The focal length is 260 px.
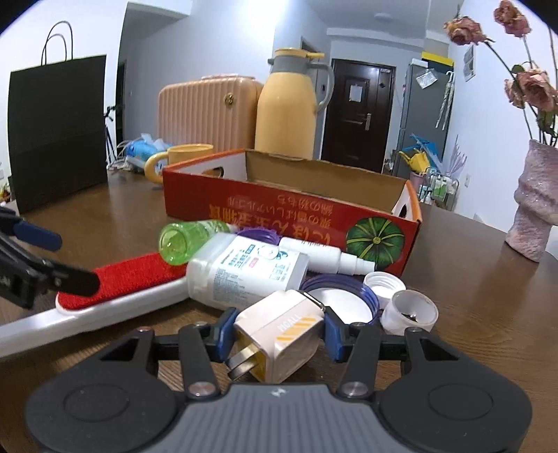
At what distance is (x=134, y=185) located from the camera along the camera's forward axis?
48.4cm

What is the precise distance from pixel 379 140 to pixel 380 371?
15.137 feet

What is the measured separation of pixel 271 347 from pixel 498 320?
10.35 inches

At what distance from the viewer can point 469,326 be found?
19.6cm

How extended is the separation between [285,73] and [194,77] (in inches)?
121.78

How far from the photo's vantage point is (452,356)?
0.215 ft

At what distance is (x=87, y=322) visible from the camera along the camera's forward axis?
0.476 ft

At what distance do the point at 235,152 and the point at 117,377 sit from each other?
47.2 centimetres

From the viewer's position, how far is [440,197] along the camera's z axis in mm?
1655

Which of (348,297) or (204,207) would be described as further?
(204,207)

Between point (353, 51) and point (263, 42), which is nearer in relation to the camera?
point (263, 42)

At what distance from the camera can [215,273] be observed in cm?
17.8

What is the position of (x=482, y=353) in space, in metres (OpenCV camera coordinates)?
(0.181, 0.091, 0.166)

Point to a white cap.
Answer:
(410,312)

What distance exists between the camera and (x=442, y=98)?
2046 millimetres

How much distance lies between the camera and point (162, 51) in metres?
2.639

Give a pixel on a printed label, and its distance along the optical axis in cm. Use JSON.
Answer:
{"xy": [248, 272], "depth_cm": 17.9}

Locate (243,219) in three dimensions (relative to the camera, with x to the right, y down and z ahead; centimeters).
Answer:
(-4.2, -3.8, 29.6)

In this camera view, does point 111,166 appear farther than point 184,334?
Yes
